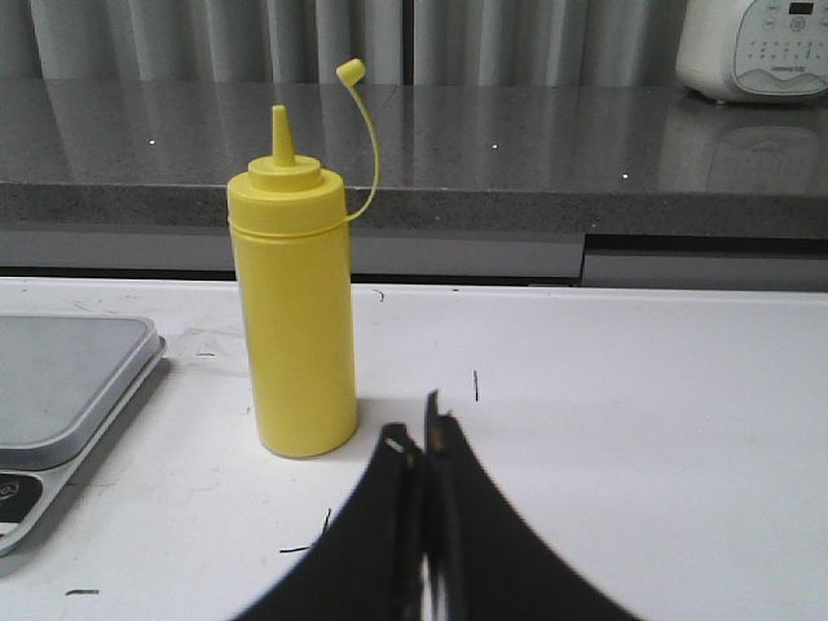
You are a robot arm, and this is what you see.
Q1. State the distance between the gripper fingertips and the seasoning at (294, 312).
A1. Approx. 23.8cm.

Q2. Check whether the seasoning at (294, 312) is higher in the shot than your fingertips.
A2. Yes.

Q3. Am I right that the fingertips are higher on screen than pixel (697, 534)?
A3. Yes.

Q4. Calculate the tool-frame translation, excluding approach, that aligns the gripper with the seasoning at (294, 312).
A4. Left 6.7cm, down 5.9cm.

